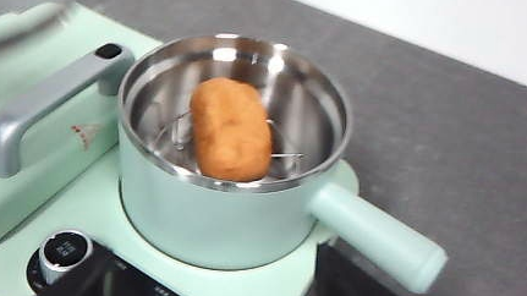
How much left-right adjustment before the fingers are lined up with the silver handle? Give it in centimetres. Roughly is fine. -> left 11 cm
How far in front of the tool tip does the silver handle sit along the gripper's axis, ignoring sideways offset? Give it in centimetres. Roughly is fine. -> roughly 24 cm
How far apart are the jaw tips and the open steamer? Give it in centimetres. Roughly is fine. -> roughly 21 cm
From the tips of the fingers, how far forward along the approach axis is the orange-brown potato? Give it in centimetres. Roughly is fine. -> roughly 23 cm
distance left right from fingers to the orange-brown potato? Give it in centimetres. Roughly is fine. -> right 1 cm
